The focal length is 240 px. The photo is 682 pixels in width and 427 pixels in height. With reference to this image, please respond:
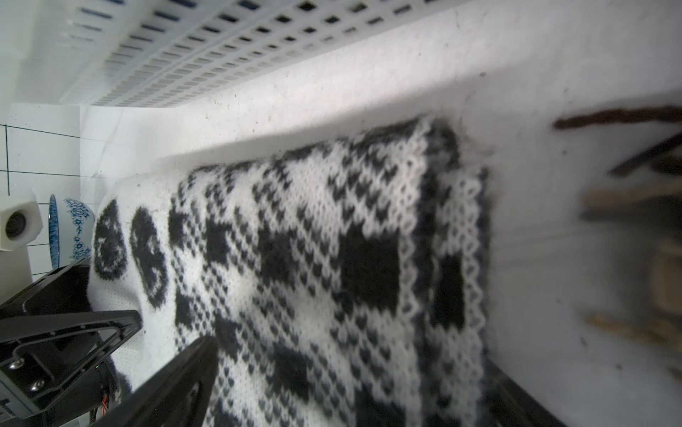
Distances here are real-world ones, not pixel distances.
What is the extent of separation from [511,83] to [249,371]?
0.154 m

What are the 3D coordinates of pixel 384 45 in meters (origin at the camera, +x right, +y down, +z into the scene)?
(0.023, -0.070, 0.107)

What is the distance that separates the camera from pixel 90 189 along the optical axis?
0.471 meters

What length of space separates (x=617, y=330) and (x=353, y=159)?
92mm

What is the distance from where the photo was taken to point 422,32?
9.8 cm

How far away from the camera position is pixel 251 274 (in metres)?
0.106

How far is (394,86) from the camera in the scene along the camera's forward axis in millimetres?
105

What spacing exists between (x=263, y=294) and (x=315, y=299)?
0.028 meters

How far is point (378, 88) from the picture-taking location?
0.109 meters

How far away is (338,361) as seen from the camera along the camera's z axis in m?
0.083

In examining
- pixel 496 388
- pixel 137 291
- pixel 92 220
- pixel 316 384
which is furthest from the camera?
pixel 92 220

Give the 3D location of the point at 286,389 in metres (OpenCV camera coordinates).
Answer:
(-0.020, 0.069, 0.100)

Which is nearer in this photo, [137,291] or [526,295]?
[526,295]

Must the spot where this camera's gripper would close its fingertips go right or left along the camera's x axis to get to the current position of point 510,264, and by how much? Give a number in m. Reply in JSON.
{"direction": "right", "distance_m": 0.063}

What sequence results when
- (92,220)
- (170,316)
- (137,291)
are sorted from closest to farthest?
(170,316)
(137,291)
(92,220)

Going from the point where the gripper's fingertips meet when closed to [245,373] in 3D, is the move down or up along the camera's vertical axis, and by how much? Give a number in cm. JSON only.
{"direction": "down", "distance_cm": 2.1}

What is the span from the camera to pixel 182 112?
225 millimetres

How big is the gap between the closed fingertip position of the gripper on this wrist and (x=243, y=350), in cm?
4.9

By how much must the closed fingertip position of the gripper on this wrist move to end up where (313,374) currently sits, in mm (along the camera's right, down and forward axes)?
(-8, 7, -4)

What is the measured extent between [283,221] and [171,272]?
10.6cm

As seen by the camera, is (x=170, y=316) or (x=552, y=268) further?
(x=170, y=316)

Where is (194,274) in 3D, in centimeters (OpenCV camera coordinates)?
(-7.9, 3.2, 13.4)

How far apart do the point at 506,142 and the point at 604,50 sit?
32 millimetres

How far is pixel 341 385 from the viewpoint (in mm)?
83

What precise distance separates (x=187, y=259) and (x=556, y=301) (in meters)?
0.168

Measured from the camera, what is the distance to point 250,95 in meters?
0.163
